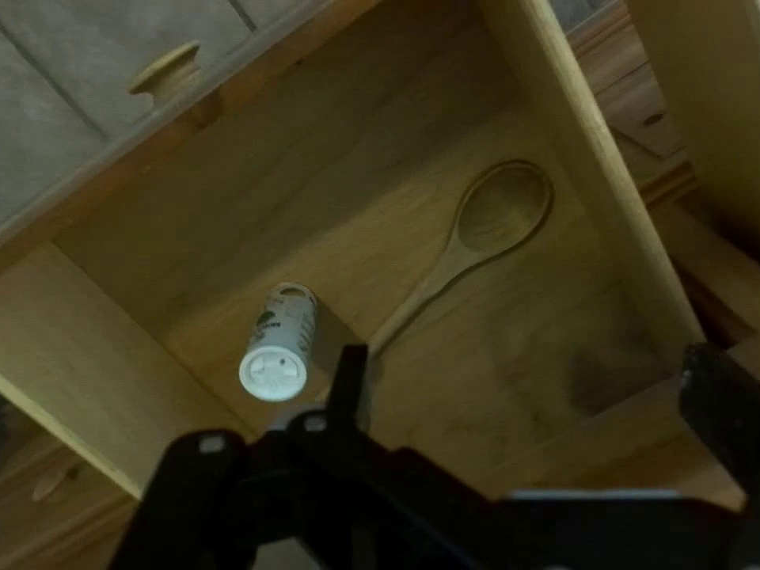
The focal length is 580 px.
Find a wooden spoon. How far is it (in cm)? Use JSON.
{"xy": [509, 196], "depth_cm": 41.6}
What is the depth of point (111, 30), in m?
0.859
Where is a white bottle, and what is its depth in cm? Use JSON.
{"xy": [274, 365], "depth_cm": 36.5}
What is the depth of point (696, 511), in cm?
9.2
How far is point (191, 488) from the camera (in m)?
0.095
